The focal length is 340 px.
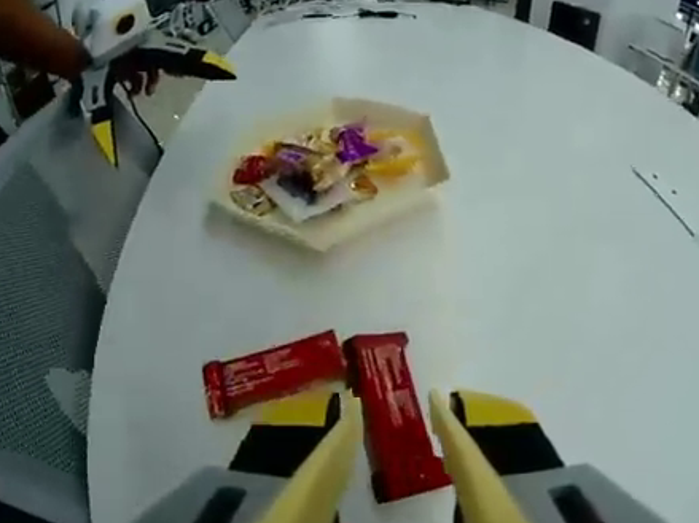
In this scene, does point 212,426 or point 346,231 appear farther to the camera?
point 346,231

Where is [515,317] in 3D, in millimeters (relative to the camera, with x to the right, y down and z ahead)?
(105, 37, 195)

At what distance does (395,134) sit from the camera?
306 mm

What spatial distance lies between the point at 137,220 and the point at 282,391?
0.800ft

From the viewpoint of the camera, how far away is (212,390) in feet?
0.562

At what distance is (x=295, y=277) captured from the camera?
23.2cm

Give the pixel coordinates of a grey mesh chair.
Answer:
(5, 307)

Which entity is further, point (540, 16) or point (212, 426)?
point (540, 16)

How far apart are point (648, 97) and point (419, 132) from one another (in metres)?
0.751

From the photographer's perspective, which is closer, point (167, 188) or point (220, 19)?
point (167, 188)

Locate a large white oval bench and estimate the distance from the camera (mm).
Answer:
(564, 229), 240 mm

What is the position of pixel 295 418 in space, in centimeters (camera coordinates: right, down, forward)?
(-1.6, 4.4, 8.6)

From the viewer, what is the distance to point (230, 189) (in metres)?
0.285

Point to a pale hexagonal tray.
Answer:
(419, 189)

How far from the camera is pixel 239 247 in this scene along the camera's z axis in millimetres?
256

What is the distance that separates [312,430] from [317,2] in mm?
1729

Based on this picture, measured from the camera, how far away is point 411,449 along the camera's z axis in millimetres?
141

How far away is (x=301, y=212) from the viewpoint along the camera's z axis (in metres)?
0.247

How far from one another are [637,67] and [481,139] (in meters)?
2.874

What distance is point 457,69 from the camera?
0.515 m
